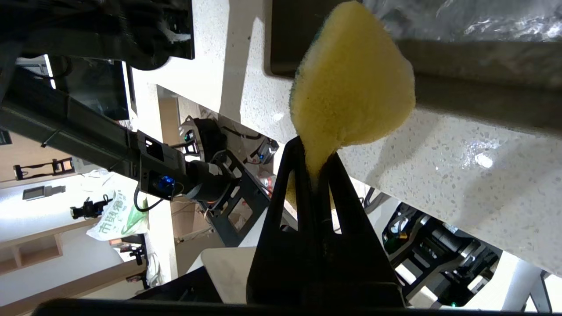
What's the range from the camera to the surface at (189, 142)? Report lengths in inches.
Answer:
Approximately 101.4 inches
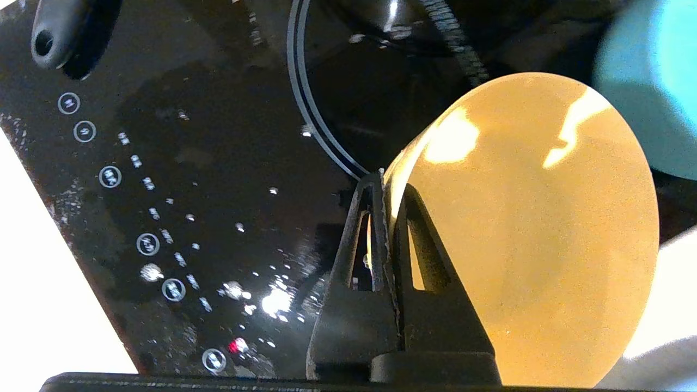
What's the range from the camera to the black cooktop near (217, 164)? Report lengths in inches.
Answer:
Approximately 8.3 inches
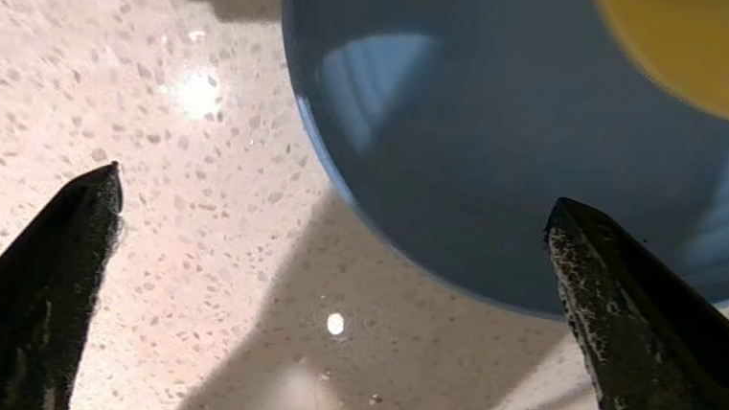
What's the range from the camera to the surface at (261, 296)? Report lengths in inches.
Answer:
Approximately 9.5 inches
